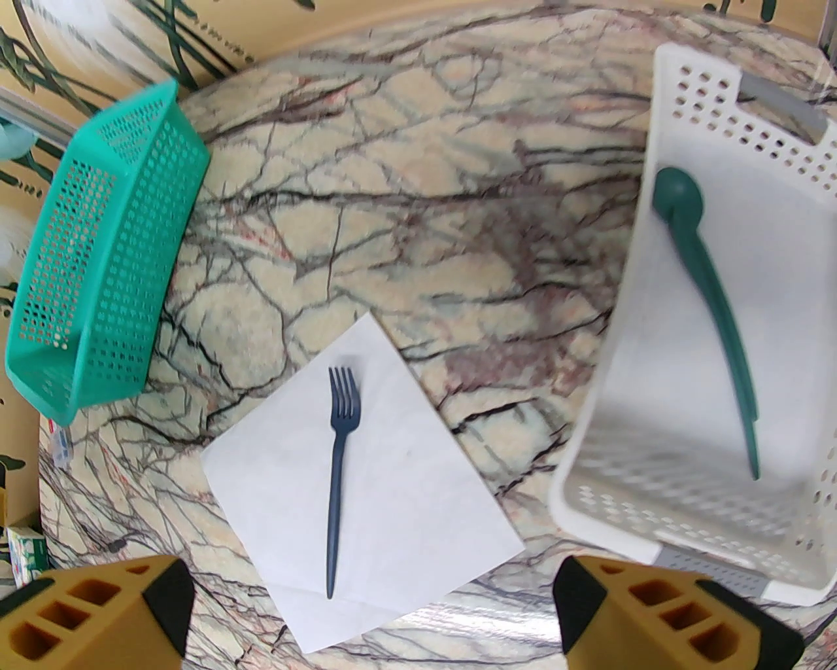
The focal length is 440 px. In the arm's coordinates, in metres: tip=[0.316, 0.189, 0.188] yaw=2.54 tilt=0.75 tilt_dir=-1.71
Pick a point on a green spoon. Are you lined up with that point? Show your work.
Green spoon: pixel (705, 294)
Where the gripper would land if lowered straight down: (500, 463)
Gap right in the picture ≈ 0.149 m
Gap up in the picture ≈ 0.096 m
Picture right, in the arm's axes = (cos(yaw), sin(yaw)) = (cos(2.54), sin(2.54)) = (-0.824, 0.566)
Picture up, in the arm's axes = (-sin(yaw), cos(yaw)) = (-0.566, -0.824)
Move = gap right * picture right + gap up * picture up = 0.149 * (-0.824, 0.566) + 0.096 * (-0.566, -0.824) = (-0.177, 0.005) m
Goal = tip + move = (0.316, 0.189) + (-0.177, 0.005) = (0.139, 0.194) m
Distance to move = sqrt((-0.177)^2 + 0.005^2) = 0.177 m
Lined up (within 0.02 m)? 0.177 >= 0.02, so no
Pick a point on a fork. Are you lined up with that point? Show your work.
Fork: pixel (339, 470)
Where the gripper would land if lowered straight down: (500, 463)
Gap right in the picture ≈ -0.111 m
Gap up in the picture ≈ -0.006 m
Picture right, in the arm's axes = (cos(yaw), sin(yaw)) = (cos(2.54), sin(2.54)) = (-0.824, 0.566)
Picture up, in the arm's axes = (-sin(yaw), cos(yaw)) = (-0.566, -0.824)
Move = gap right * picture right + gap up * picture up = -0.111 * (-0.824, 0.566) + (-0.006) * (-0.566, -0.824) = (0.095, -0.058) m
Goal = tip + move = (0.316, 0.189) + (0.095, -0.058) = (0.411, 0.131) m
Distance to move = sqrt(0.095^2 + (-0.058)^2) = 0.111 m
Lined up (within 0.02 m)? 0.111 >= 0.02, so no
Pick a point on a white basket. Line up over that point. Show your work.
White basket: pixel (660, 523)
Where the gripper would land if lowered straight down: (500, 463)
Gap right in the picture ≈ 0.100 m
Gap up in the picture ≈ -0.036 m
Picture right, in the arm's axes = (cos(yaw), sin(yaw)) = (cos(2.54), sin(2.54)) = (-0.824, 0.566)
Picture up, in the arm's axes = (-sin(yaw), cos(yaw)) = (-0.566, -0.824)
Move = gap right * picture right + gap up * picture up = 0.100 * (-0.824, 0.566) + (-0.036) * (-0.566, -0.824) = (-0.062, 0.086) m
Goal = tip + move = (0.316, 0.189) + (-0.062, 0.086) = (0.254, 0.275) m
Distance to move = sqrt((-0.062)^2 + 0.086^2) = 0.106 m
Lined up already (within 0.02 m)? 0.106 >= 0.02, so no
